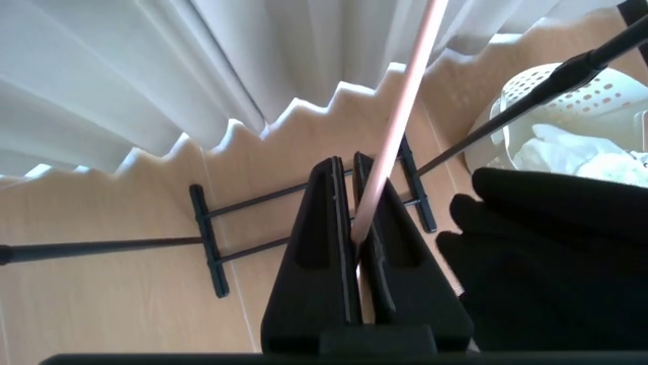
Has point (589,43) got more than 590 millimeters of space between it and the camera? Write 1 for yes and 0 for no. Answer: 1
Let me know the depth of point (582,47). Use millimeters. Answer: Around 1245 millimeters.
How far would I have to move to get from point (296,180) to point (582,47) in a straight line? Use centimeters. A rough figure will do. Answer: They're about 120 centimeters apart.
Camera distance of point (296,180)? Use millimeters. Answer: The depth is 1201 millimeters.
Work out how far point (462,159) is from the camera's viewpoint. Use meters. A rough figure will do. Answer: Depth: 1.19 meters.
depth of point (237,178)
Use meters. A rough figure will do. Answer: That's 1.21 meters.
